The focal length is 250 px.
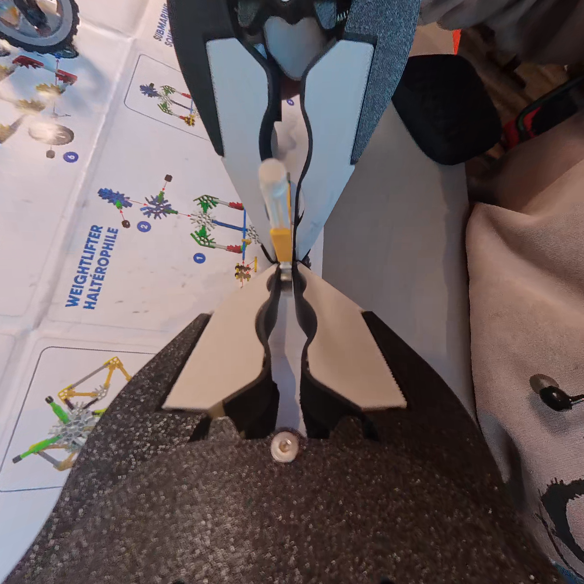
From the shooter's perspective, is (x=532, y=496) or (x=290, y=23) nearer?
(x=290, y=23)

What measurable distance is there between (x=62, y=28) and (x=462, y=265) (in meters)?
0.34

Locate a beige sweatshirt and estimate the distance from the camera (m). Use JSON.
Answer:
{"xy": [521, 316], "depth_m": 0.177}

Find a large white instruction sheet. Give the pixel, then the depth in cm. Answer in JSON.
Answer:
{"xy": [95, 284], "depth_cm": 12.3}

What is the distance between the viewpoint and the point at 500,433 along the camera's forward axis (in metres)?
0.18

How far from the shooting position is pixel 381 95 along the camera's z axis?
0.323ft

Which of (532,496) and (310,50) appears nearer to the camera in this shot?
(310,50)

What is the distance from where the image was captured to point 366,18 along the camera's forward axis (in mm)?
87

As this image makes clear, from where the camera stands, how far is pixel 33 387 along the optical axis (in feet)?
0.34

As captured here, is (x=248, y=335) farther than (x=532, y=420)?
No

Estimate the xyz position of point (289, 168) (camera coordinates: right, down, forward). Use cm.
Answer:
(-0.2, -9.5, 18.9)

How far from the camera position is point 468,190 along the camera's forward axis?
0.30 metres

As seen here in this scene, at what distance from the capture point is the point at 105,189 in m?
0.13

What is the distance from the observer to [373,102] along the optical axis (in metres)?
0.10

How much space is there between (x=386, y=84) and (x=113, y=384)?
17.6cm

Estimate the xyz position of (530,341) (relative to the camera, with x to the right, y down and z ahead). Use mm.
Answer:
(165, 34, 170)

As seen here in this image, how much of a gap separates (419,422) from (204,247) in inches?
5.35

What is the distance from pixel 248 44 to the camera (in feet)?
0.33

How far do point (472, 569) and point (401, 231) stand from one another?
0.22 meters
